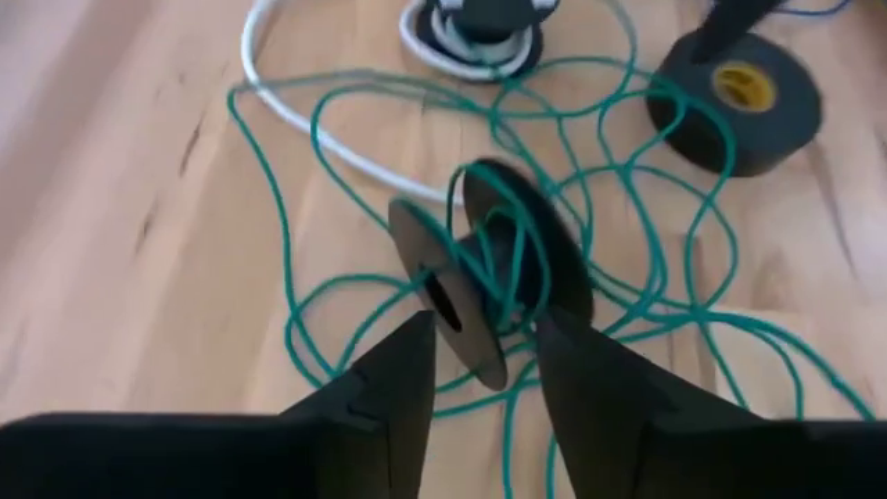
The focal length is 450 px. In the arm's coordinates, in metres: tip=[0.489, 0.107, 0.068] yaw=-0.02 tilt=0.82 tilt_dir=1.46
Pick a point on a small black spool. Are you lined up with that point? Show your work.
Small black spool: pixel (485, 264)
Going straight down, the gripper lands at: (468, 367)
Gap right in the picture ≈ 0.002 m
Gap up in the picture ≈ 0.025 m
Picture right, in the arm's axes = (cos(yaw), sin(yaw)) = (cos(-0.02), sin(-0.02)) = (1.000, -0.020)
Picture up, in the arm's axes = (-sin(yaw), cos(yaw)) = (0.020, 1.000)
Move = gap right * picture right + gap up * picture up = 0.002 * (1.000, -0.020) + 0.025 * (0.020, 1.000) = (0.003, 0.025) m
Target = tip + move = (0.489, 0.107) + (0.003, 0.025) = (0.492, 0.132) m
Length of the move = sqrt(0.003^2 + 0.025^2) = 0.025 m
Lined up (within 0.02 m)? 0.025 >= 0.02, so no
